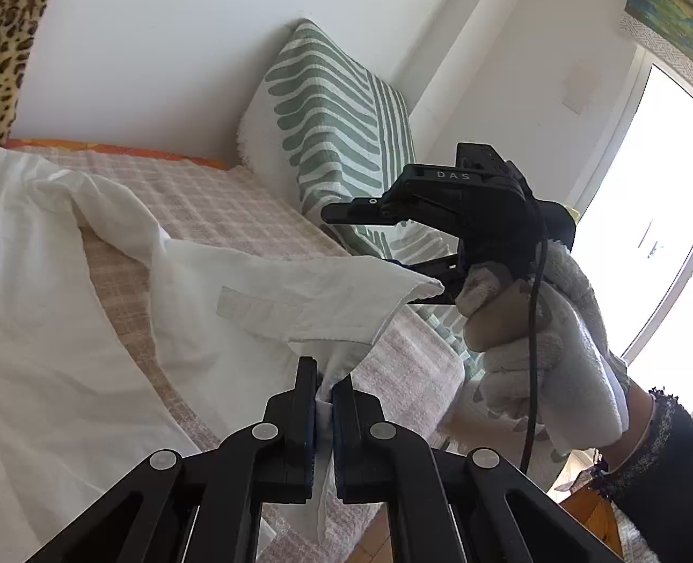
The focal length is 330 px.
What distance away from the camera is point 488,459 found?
2.57 inches

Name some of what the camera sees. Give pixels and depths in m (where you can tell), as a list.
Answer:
- bright window (652,220)
- white shirt (8,273)
- green-striped pillow (330,112): 0.670 m

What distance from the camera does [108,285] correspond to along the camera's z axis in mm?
221

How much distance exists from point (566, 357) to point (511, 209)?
0.096 m

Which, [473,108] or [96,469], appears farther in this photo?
[473,108]

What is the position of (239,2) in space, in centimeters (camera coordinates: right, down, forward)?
(-21.5, -59.5, 49.0)

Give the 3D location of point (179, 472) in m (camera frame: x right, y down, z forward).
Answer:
(-0.037, 0.044, 0.060)

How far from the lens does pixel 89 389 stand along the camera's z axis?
148 millimetres

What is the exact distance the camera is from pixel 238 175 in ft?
2.026

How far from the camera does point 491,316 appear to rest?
7.53 inches

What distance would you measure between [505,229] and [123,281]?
29.5 centimetres

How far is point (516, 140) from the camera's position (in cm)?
120.8

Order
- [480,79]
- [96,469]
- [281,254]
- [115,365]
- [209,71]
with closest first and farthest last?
[96,469]
[115,365]
[281,254]
[209,71]
[480,79]

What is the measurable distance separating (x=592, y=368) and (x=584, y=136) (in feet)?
4.794

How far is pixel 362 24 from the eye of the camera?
758 millimetres

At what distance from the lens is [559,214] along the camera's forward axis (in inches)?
7.48

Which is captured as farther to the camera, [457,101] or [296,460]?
[457,101]

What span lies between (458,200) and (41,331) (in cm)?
28.3
